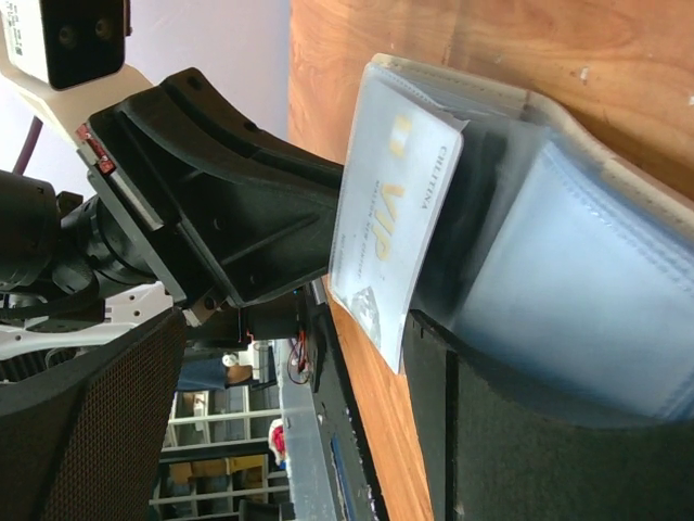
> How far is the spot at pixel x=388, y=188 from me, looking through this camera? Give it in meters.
0.140
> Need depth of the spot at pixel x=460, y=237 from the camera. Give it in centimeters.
13.2
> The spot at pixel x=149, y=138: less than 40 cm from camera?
Yes
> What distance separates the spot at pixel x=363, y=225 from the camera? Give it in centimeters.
15.7
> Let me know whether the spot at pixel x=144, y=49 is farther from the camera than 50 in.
No
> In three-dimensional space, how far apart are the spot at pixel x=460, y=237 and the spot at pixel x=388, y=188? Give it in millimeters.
25
